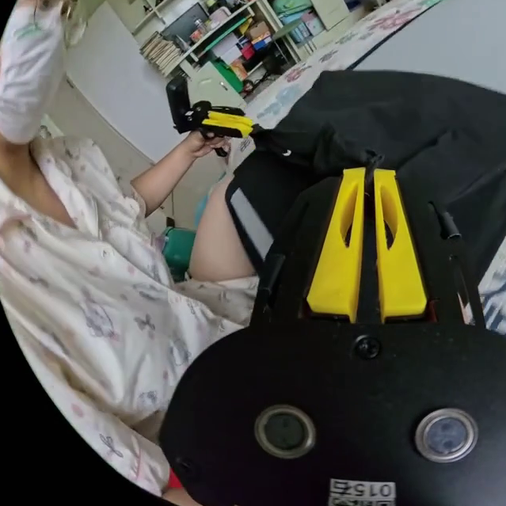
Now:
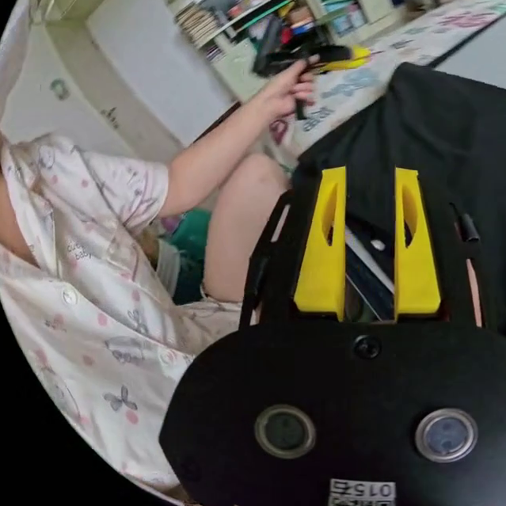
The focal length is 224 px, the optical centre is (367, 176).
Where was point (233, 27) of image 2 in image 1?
[195, 52]
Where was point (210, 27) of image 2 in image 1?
[174, 54]
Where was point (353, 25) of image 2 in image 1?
[312, 33]
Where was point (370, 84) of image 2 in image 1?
[292, 99]
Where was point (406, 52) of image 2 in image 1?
[329, 63]
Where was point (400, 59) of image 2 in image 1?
[322, 70]
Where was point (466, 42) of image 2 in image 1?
[380, 44]
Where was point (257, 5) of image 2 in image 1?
[216, 26]
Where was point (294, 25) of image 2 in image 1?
[254, 41]
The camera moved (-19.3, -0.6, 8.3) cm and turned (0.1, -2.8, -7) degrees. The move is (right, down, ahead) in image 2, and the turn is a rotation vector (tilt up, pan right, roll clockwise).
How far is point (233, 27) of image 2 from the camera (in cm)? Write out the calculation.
Same point in image 1: (195, 52)
Lens distortion: too large to triangulate
Depth by eye ≈ 186.7 cm
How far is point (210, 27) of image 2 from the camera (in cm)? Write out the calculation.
Same point in image 1: (174, 54)
Lens distortion: too large to triangulate
Depth by eye ≈ 165.7 cm
